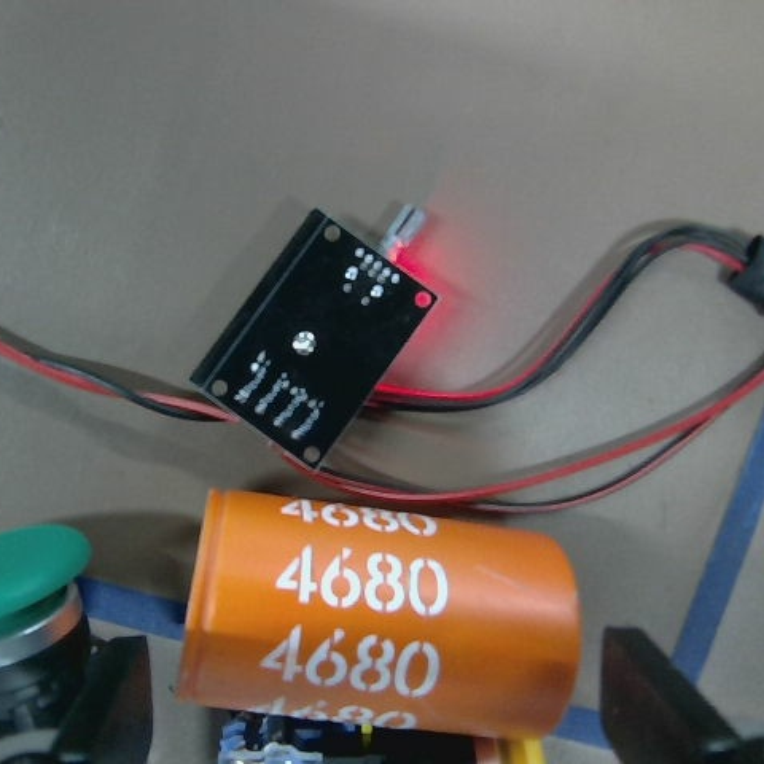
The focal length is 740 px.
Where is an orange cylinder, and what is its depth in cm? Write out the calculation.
Location: (333, 611)
Edge pixels: (192, 594), (579, 642)
Size in pixels = sqrt((579 - 192)**2 + (642 - 594)**2) = 390 px
Actual size ~ 7.9 cm
Distance = focal length * actual size / size in pixels = 740 * 7.9 / 390 = 15.0 cm
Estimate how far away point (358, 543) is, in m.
0.151
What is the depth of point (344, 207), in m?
0.181
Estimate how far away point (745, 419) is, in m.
0.196
